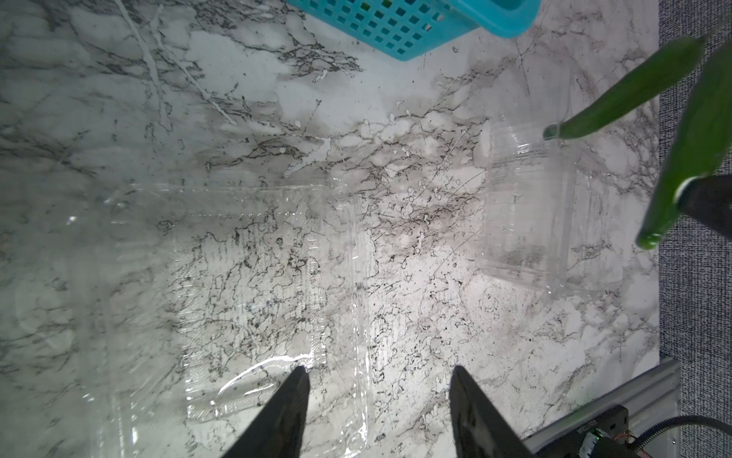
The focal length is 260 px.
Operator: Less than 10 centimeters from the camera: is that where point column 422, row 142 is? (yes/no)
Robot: no
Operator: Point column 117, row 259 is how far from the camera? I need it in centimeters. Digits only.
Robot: 15.7
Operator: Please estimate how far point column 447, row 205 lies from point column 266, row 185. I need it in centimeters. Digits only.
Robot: 16.9
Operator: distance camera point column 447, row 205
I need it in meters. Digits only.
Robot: 0.257
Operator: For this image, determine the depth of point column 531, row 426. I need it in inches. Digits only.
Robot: 12.5
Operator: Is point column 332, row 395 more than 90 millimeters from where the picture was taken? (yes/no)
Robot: yes
